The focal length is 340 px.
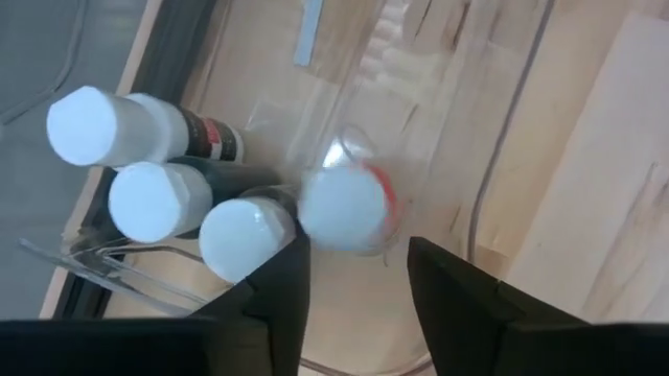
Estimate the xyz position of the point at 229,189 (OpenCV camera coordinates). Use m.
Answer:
(-0.040, -0.001, 0.126)

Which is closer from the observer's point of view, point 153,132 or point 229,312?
point 229,312

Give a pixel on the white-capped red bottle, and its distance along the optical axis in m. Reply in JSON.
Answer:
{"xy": [349, 209], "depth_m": 0.100}

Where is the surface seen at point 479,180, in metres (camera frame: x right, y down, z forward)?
(0.081, -0.007, 0.193)

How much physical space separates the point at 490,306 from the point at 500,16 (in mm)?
185

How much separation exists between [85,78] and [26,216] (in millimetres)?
106

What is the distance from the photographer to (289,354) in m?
0.071

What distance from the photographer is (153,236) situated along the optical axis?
0.107 metres

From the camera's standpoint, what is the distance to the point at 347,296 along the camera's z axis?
20.5 centimetres

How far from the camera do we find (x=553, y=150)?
7.37 inches

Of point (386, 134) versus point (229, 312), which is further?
point (386, 134)

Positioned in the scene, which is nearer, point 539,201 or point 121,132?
point 121,132

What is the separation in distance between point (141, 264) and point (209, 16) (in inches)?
6.60

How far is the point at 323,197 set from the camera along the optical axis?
0.334 feet

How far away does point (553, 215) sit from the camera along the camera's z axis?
188mm

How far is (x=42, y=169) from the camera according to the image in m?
0.234

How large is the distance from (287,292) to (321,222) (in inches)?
1.36

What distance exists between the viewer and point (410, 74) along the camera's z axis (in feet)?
0.646
